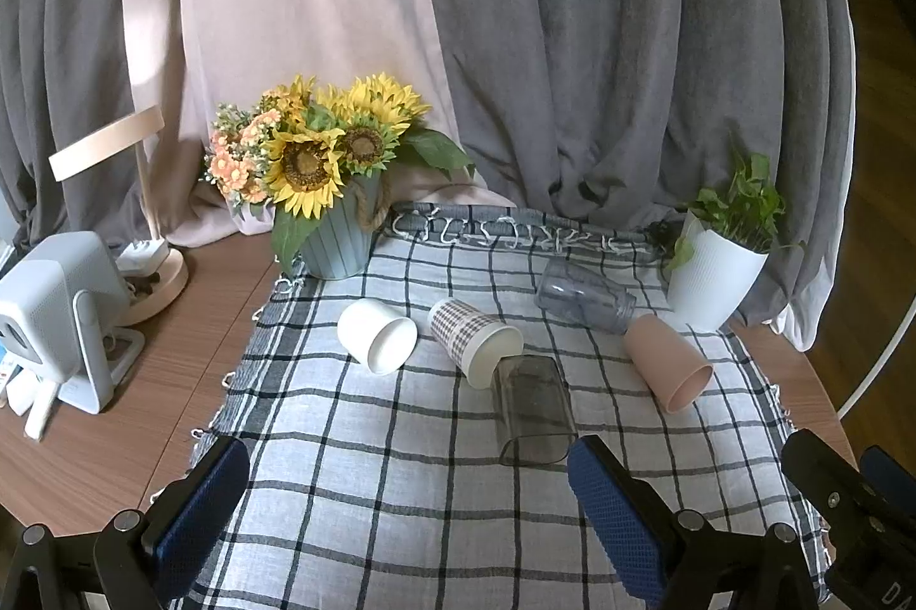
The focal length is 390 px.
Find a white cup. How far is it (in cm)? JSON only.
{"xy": [361, 334], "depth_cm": 37.6}
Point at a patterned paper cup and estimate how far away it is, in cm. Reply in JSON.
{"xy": [477, 339], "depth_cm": 35.5}
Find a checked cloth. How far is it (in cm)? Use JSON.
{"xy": [379, 553], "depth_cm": 26.9}
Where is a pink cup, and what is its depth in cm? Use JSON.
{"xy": [674, 371], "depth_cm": 32.9}
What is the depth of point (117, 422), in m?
0.350
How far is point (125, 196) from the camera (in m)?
0.624
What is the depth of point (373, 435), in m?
0.351
